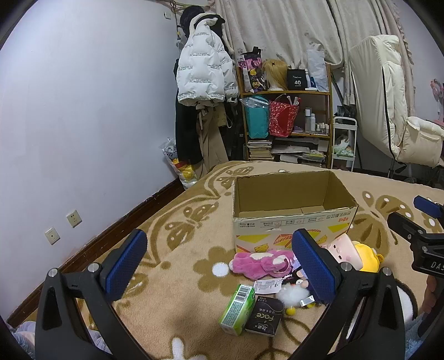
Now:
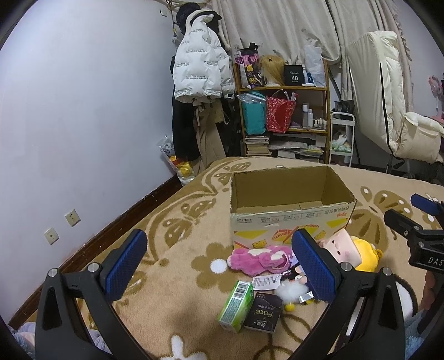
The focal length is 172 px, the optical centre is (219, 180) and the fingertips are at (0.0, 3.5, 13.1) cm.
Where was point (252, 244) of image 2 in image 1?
[254, 248]
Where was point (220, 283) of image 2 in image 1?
[221, 287]
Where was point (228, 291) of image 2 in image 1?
[230, 294]
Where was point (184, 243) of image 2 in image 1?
[186, 246]
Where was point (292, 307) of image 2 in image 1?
[293, 311]
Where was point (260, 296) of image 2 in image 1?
[262, 300]
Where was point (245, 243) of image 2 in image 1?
[247, 247]
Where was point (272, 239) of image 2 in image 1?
[274, 243]
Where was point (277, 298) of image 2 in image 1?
[278, 302]
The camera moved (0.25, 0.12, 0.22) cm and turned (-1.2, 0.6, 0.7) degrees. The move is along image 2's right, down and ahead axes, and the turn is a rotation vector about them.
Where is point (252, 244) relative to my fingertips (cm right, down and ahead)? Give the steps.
Same point in image 1: (254, 248)
Lens distortion: small
Without the rotation = (254, 248) rotated by (1.2, -0.6, -0.7) degrees = (253, 243)
Parallax in x = 253 - 252 = 1 px, too small to triangulate
Depth by eye ≈ 30.9 cm
Right of the camera ≈ 6.2 cm
Down from the camera ≈ 12.4 cm
From the fingertips = (right, down, depth) - fingertips = (6.2, 12.4, 30.9) - (0.0, 3.5, 13.1) = (6.2, 8.9, 17.8) cm
Would the fingertips close on that exact spot? no
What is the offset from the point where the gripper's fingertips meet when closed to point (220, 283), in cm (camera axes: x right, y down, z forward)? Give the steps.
Same point in image 1: (221, 287)
Lens distortion: too large to triangulate
Depth by eye ≈ 26.5 cm
Right of the camera ≈ 0.1 cm
Down from the camera ≈ 18.4 cm
From the fingertips = (right, down, depth) - fingertips = (0.1, 18.4, 26.5) - (0.0, 3.5, 13.1) = (0.1, 14.9, 13.4) cm
Would the fingertips close on that exact spot? no
